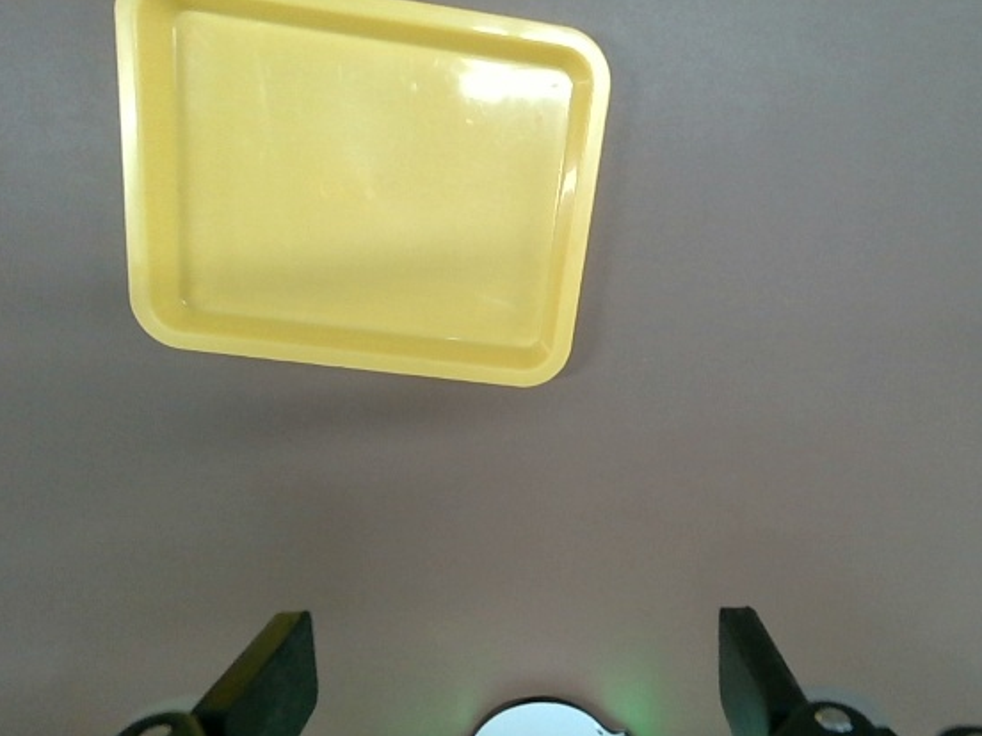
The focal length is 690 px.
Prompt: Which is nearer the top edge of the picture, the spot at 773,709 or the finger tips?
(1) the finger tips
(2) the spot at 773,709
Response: 1

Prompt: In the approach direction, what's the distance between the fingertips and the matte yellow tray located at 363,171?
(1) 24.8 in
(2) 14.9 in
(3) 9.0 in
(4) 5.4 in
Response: 2

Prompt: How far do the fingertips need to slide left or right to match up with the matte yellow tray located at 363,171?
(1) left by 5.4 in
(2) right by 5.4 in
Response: 1

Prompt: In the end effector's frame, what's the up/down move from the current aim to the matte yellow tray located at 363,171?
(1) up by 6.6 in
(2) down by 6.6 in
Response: 1

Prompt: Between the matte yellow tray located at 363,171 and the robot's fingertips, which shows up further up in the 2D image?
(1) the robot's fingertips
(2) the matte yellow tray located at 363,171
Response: 2

